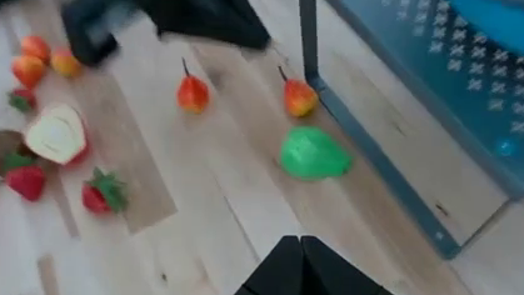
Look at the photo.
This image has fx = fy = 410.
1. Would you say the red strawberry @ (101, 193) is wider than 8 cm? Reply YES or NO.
NO
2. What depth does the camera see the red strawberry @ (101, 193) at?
35.2 cm
